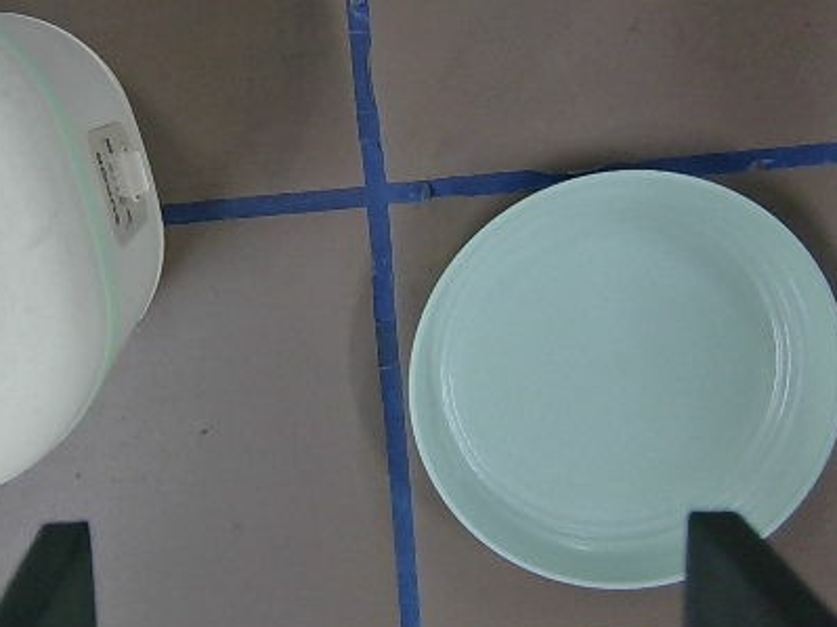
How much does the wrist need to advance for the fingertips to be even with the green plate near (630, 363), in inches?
11.8 in
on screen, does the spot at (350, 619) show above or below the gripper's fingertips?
below
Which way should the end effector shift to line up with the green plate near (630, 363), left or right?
right
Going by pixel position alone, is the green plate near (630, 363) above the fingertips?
yes
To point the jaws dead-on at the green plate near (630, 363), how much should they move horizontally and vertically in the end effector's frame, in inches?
5.5 in right; 2.2 in down
